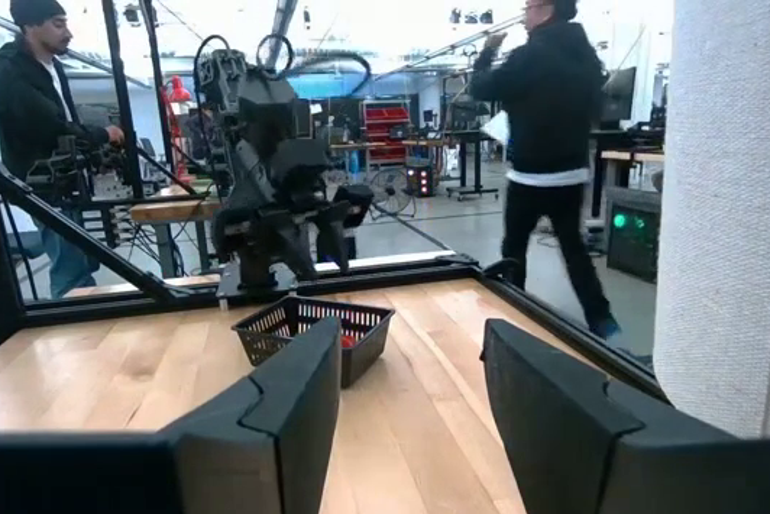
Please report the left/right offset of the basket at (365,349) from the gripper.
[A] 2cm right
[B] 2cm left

[B]

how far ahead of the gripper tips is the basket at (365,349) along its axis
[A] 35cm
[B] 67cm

[A]

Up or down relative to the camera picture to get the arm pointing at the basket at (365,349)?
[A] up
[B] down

[B]

